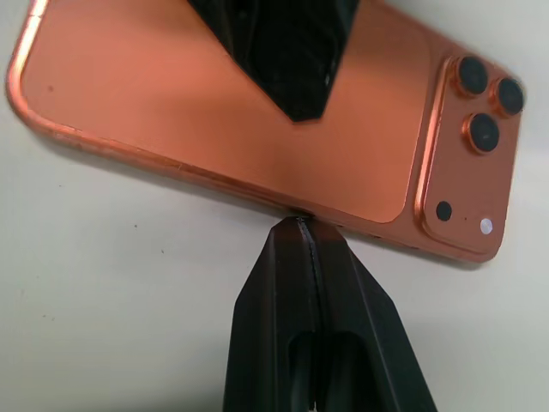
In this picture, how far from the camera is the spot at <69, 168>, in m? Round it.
0.09
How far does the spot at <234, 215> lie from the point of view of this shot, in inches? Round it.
4
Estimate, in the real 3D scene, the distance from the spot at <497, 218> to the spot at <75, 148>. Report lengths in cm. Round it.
15
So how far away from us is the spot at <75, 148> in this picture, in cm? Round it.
9
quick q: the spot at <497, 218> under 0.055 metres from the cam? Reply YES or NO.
NO
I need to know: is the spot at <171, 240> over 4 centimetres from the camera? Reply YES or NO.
YES
